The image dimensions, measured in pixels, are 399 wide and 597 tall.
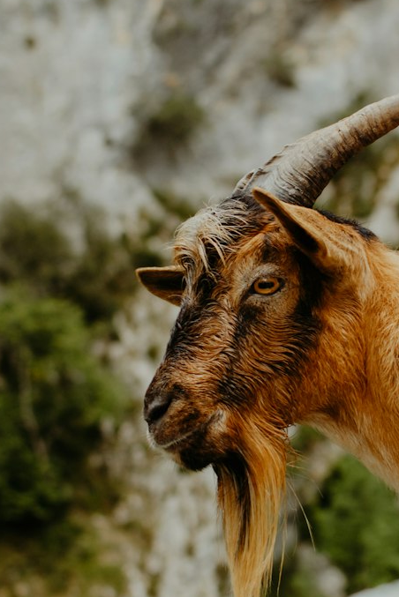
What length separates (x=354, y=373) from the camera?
5.02 meters

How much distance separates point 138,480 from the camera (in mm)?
26988

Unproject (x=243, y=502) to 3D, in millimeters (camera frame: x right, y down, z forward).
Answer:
(237, 1101, 5796)

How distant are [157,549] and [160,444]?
2129 cm

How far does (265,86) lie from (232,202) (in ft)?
82.8

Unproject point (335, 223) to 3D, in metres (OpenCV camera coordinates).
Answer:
(0.67, -0.37, 5.24)

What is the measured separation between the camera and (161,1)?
2989 cm

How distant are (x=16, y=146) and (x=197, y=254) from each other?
987 inches

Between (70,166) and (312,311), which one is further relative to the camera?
(70,166)

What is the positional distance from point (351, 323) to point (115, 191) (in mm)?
24892

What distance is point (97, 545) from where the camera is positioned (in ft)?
84.3

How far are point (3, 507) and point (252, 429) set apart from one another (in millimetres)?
21177

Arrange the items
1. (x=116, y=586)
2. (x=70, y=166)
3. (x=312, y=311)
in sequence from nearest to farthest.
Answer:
1. (x=312, y=311)
2. (x=116, y=586)
3. (x=70, y=166)

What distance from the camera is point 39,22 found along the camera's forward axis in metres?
30.0

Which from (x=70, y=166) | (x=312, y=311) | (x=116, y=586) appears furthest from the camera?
(x=70, y=166)

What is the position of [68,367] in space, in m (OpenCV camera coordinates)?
(-3.23, 1.71, 26.80)

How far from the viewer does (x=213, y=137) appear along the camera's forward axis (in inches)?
1171

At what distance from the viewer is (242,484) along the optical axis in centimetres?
572

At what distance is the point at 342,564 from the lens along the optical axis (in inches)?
947

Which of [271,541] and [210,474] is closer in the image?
[271,541]

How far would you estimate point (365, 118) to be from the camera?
5563 millimetres

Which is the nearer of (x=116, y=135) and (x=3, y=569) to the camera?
(x=3, y=569)

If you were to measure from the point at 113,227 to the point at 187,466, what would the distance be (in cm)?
2414
